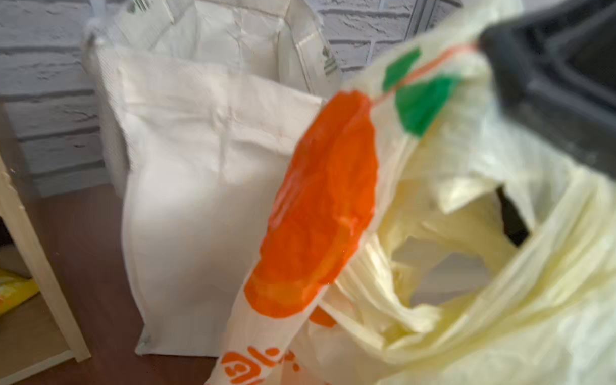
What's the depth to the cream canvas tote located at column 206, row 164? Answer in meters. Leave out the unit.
0.230

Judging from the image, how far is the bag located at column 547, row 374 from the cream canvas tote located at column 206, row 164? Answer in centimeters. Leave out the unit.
20.8

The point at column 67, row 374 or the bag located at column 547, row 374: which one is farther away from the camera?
point at column 67, row 374

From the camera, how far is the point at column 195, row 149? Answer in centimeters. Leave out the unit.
22.6

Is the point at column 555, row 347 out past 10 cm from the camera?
no

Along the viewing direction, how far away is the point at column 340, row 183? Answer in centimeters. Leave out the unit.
7.4

